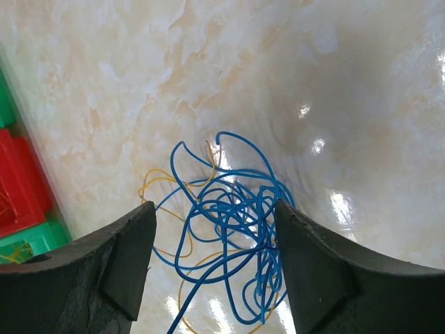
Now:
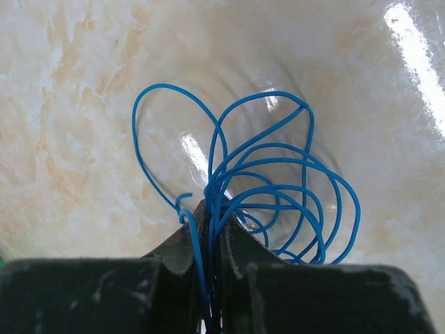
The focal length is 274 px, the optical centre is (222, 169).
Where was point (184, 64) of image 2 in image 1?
[271, 100]
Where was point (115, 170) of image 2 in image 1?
[189, 168]
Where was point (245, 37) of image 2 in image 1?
[325, 90]
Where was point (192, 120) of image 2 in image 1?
[267, 142]
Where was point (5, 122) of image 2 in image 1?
[106, 113]
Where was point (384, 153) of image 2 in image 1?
[420, 199]
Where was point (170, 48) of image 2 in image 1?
[263, 86]
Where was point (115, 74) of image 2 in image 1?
[211, 96]
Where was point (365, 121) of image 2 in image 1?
[409, 171]
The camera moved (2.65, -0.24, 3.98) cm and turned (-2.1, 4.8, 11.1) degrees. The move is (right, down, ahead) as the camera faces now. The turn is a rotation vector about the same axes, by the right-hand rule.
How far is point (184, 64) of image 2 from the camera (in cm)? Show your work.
Same point in image 1: (271, 100)
Lens distortion: small
Corrected for the turn = (271, 100) rotated by (2.1, -4.8, -11.1) degrees = (233, 84)
Shift in x = 233 − 184 = 49 px
Pixels from centre = 233 − 222 = 11 px
Depth = (focal length × move right − pixels from centre × move ahead) / shift = (274 × 2.65 − 11 × 3.98) / 49 = (726.1 − 43.78) / 49 = 682.32 / 49 = 13.9 cm
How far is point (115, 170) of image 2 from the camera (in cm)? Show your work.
Same point in image 1: (189, 168)
Lens distortion: small
Corrected for the turn = (189, 168) rotated by (2.1, -4.8, -11.1) degrees = (165, 167)
Shift in x = 165 − 115 = 50 px
Pixels from centre = 165 − 222 = -57 px
Depth = (focal length × move right − pixels from centre × move ahead) / shift = (274 × 2.65 − (-57) × 3.98) / 50 = (726.1 − (-226.86)) / 50 = 952.96 / 50 = 19.1 cm
